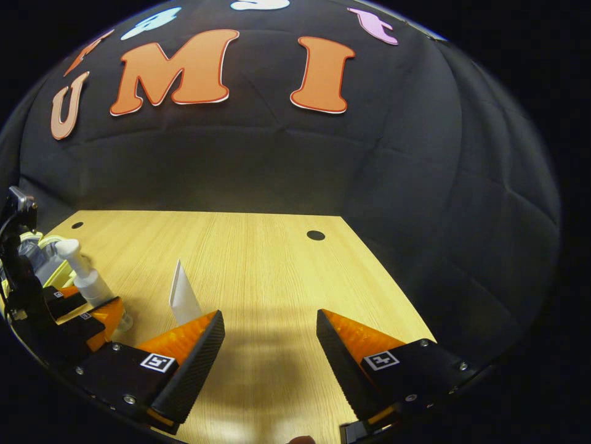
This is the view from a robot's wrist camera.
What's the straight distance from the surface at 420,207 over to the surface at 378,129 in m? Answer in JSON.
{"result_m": 0.299}
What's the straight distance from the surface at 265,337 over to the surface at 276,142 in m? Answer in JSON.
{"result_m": 0.493}
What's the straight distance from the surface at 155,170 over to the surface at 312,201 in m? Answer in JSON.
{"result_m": 0.493}
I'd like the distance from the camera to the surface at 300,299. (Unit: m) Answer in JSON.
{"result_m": 0.329}
